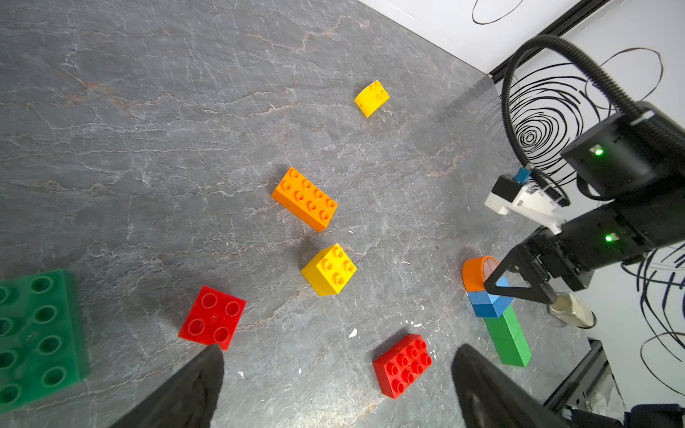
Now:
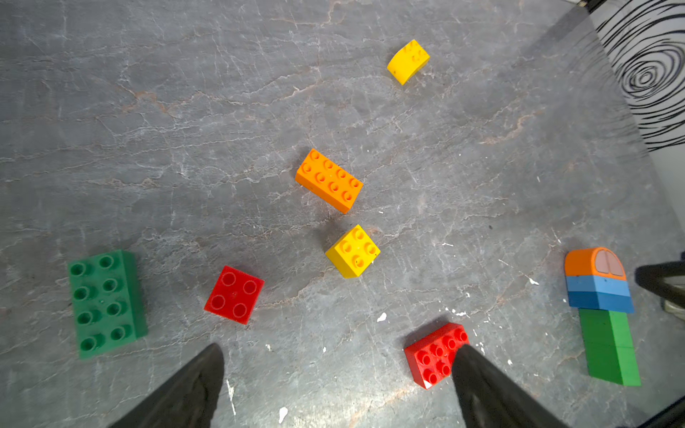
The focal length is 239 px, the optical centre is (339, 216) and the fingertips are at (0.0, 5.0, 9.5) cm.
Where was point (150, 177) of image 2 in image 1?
[101, 182]
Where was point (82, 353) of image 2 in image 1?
[1, 406]
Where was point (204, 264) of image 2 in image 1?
[168, 285]
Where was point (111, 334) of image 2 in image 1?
[44, 377]
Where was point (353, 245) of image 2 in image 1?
[334, 263]
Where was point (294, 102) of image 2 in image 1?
[270, 119]
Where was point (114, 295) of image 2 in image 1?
[51, 327]
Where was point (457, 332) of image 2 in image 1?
[417, 342]
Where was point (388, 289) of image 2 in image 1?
[358, 305]
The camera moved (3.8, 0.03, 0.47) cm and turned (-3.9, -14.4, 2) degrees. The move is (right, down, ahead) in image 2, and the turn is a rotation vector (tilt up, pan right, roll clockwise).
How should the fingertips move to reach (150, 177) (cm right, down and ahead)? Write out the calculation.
In image 1: (101, 182)
Lens distortion: small
With the camera's turn undone = (101, 182) rotated by (3.9, 14.4, -2) degrees = (196, 179)
Shift in x = 196 - 150 = 46 px
Pixels from centre = 196 - 339 = -143 px
Depth = (focal length * move right - pixels from centre * move ahead) / shift = (239 * 3.8 - (-143) * 0.47) / 46 = (908.2 - (-67.21)) / 46 = 975.41 / 46 = 21.2 cm
Right of the camera ~ -16.9 cm
Down from the camera ~ -3.3 cm
Offset = (right, down, depth) - fingertips = (-16.9, -3.3, 21.2) - (0.0, 5.0, 9.5) = (-16.9, -8.3, 11.7) cm
Between the fingers? no
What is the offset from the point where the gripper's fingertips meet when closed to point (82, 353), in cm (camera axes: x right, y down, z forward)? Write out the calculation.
In image 1: (1, 406)
Lens distortion: small, but non-square pixels can throw off triangulation
Depth by eye ~ 15.7 cm
Right of the camera ~ -17.0 cm
Down from the camera ~ 8.4 cm
Offset = (right, down, depth) - fingertips = (-17.0, 8.4, 15.7) - (0.0, 5.0, 9.5) = (-17.0, 3.4, 6.2) cm
Between the fingers? no
